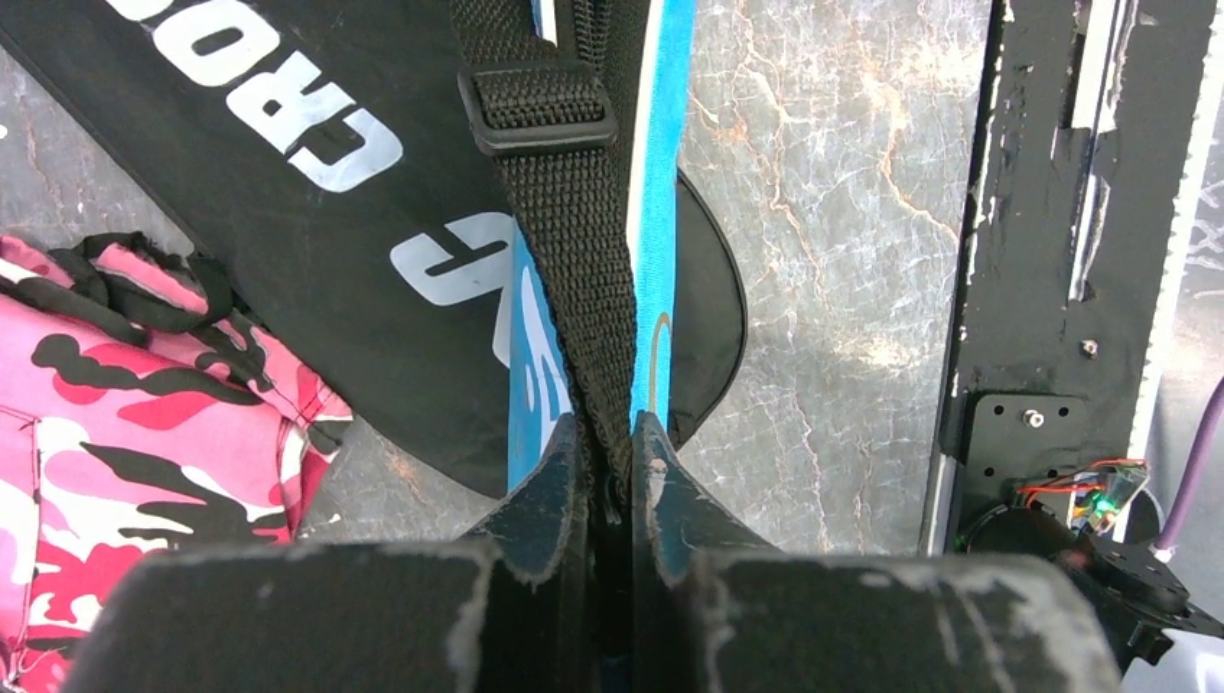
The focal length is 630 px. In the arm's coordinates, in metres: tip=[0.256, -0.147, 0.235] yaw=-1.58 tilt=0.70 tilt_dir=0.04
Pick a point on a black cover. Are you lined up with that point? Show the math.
Black cover: pixel (303, 238)
Going straight down, the gripper lands at: (632, 311)
Error right in the image ~ -0.175 m
Error up in the image ~ 0.042 m
Image right, in the arm's axes = (cos(yaw), sin(yaw)) = (cos(-1.58), sin(-1.58)) = (-0.009, -1.000)
Image up, in the arm's axes = (-sin(yaw), cos(yaw)) = (1.000, -0.009)
Move = error right * image right + error up * image up = -0.175 * (-0.009, -1.000) + 0.042 * (1.000, -0.009) = (0.044, 0.175) m
New position = tip + move = (0.256, -0.147) + (0.044, 0.175) = (0.300, 0.028) m
Length of the move = sqrt(0.044**2 + 0.175**2) = 0.180 m
Lined up (within 0.02 m)? 0.180 >= 0.02, so no
